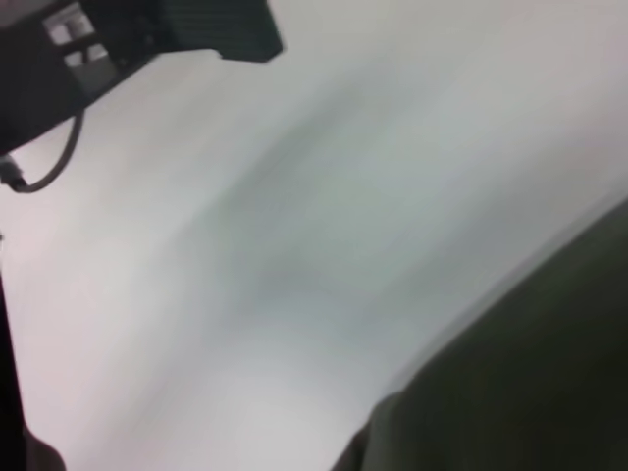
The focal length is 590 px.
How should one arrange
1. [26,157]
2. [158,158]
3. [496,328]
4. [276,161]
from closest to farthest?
[496,328]
[276,161]
[158,158]
[26,157]

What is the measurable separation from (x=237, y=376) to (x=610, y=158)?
8.56 inches

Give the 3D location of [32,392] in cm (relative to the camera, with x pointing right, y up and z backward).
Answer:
(-19.4, -10.4, -40.6)

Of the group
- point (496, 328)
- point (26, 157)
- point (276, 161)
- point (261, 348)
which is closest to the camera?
point (496, 328)

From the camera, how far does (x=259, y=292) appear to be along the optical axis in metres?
0.352

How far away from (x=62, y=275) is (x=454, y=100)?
1.057 ft

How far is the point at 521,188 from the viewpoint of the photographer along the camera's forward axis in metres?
0.296

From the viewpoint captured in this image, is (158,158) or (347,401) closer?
(347,401)

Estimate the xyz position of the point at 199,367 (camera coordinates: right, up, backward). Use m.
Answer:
(-0.069, -0.074, -0.343)

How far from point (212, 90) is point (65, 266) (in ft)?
0.610

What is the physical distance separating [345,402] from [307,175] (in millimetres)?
159

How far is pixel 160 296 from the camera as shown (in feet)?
1.296

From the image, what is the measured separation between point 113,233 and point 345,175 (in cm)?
20.4

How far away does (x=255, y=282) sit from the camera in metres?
0.358

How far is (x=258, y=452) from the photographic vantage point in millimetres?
291

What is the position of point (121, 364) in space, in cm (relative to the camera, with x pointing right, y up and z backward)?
(-12.5, -7.9, -37.8)

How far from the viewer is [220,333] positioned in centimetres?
35.0

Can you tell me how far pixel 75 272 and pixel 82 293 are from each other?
0.095 feet

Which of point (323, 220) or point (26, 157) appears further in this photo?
point (26, 157)

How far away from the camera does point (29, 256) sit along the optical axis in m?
0.508

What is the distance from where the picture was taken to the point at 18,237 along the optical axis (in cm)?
53.5

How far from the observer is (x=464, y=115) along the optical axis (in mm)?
344

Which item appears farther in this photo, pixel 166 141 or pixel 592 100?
pixel 166 141
